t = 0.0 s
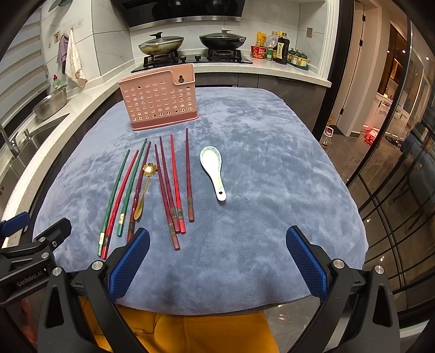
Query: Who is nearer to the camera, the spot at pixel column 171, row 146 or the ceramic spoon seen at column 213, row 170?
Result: The ceramic spoon seen at column 213, row 170
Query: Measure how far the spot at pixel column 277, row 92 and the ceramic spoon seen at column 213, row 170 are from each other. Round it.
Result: About 0.89 m
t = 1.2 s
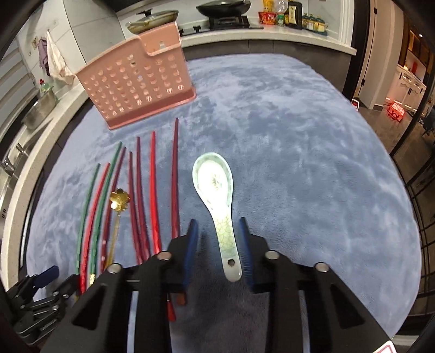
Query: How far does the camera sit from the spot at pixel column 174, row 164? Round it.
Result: About 0.19 m
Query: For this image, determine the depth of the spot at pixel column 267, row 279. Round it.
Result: About 0.07 m
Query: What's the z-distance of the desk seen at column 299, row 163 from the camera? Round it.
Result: About 0.17 m
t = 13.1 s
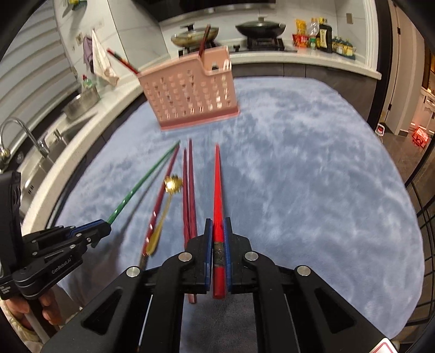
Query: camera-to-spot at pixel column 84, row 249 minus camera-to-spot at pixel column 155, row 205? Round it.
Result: About -0.11 m
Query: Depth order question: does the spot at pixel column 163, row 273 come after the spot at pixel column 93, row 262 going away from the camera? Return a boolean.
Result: False
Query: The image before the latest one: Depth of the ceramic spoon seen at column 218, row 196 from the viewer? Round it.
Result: About 0.15 m
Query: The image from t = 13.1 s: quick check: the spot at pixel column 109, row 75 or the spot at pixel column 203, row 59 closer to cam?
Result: The spot at pixel column 203, row 59
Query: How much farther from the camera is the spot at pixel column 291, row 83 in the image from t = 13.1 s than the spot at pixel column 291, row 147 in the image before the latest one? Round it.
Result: 0.24 m
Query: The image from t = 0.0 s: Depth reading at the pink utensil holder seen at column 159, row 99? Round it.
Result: About 0.35 m
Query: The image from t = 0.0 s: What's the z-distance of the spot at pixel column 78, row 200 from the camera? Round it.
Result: About 0.25 m
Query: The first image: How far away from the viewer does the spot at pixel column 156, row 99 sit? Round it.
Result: About 0.35 m
